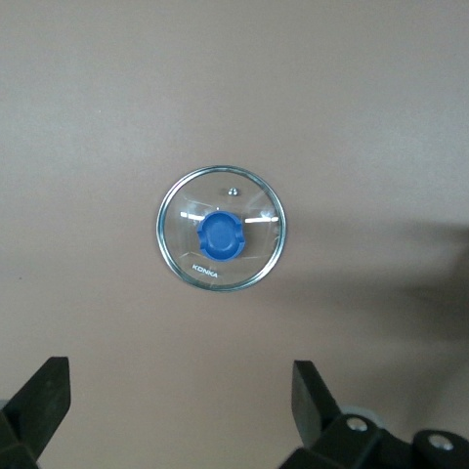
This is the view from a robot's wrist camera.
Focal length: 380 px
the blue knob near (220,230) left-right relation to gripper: right
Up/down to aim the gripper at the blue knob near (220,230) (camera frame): up
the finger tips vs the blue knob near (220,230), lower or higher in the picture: lower
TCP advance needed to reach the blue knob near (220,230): 29.6cm
